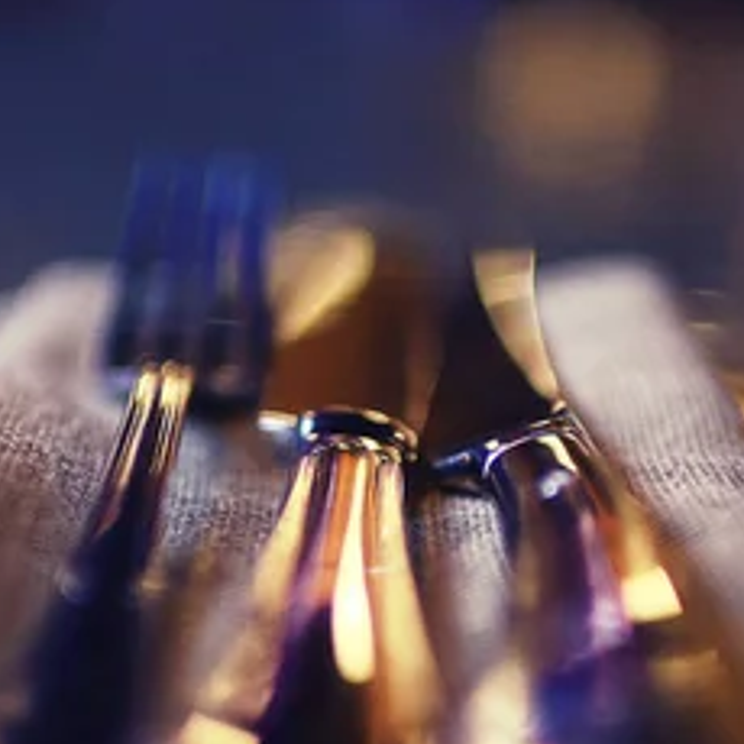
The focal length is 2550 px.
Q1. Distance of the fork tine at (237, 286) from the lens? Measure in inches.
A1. Depth: 16.8 inches.

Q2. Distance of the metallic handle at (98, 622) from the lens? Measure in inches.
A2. Depth: 11.9 inches.

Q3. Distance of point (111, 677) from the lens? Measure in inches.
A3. Depth: 11.5 inches.

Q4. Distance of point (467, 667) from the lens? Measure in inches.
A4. Depth: 11.7 inches.

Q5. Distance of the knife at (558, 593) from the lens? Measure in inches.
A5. Depth: 12.1 inches.

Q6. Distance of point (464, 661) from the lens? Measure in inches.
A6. Depth: 11.7 inches.

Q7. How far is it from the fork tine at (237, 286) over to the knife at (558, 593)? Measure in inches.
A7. That's roughly 5.3 inches.

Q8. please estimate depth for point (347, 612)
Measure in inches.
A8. Approximately 11.9 inches.

